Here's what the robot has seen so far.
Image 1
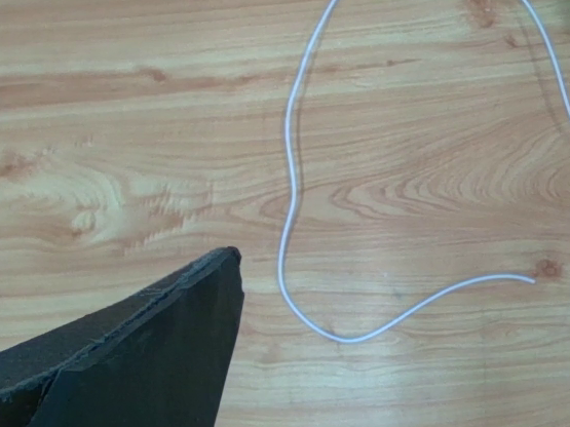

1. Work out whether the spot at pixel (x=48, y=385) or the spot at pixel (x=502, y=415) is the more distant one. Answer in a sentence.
Out of the spot at pixel (x=48, y=385) and the spot at pixel (x=502, y=415), the one further from the camera is the spot at pixel (x=502, y=415).
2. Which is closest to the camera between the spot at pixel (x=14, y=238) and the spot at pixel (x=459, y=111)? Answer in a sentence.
For the spot at pixel (x=14, y=238) versus the spot at pixel (x=459, y=111), closer to the camera is the spot at pixel (x=459, y=111).
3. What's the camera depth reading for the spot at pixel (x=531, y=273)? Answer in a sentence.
The distance between the camera and the spot at pixel (x=531, y=273) comes out to 368mm.
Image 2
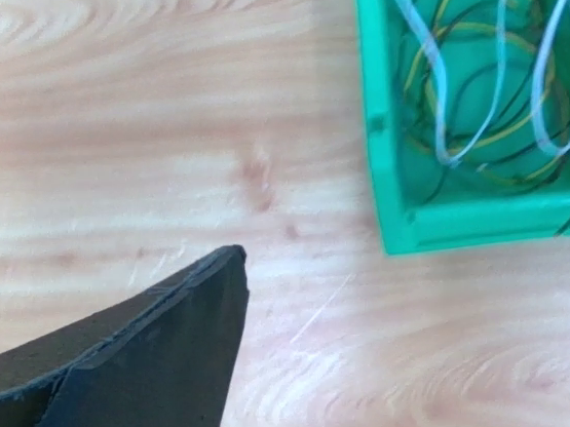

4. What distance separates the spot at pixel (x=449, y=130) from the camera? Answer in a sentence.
The distance between the camera and the spot at pixel (x=449, y=130) comes out to 327mm.
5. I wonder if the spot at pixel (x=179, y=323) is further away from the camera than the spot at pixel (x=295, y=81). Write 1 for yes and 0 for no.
0
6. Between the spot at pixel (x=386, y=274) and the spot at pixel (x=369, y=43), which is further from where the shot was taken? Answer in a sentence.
As for the spot at pixel (x=369, y=43) and the spot at pixel (x=386, y=274), the farther away is the spot at pixel (x=386, y=274).
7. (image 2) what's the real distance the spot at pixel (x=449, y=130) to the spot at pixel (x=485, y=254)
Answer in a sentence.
The segment joining the spot at pixel (x=449, y=130) and the spot at pixel (x=485, y=254) has a length of 66mm.
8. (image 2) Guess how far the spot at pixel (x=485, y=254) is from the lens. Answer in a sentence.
The z-distance from the camera to the spot at pixel (x=485, y=254) is 330mm.
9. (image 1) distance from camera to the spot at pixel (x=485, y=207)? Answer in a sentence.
The distance between the lens and the spot at pixel (x=485, y=207) is 381mm.
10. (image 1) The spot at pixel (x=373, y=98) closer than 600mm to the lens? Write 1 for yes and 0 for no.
1
